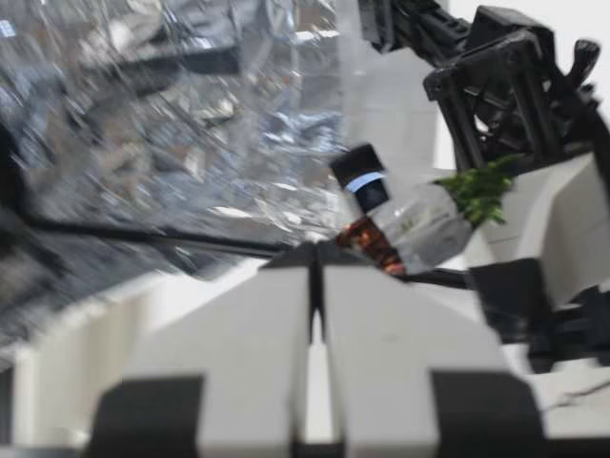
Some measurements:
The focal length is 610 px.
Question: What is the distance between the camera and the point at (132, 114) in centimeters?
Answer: 88.1

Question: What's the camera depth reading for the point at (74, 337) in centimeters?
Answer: 105.8

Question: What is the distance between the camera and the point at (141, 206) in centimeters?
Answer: 94.0

